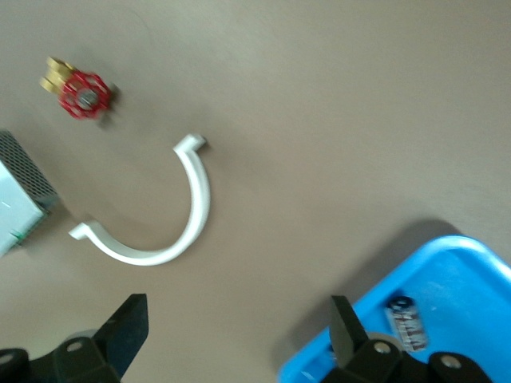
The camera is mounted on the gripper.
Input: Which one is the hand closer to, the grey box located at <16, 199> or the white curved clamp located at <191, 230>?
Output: Nearer: the white curved clamp
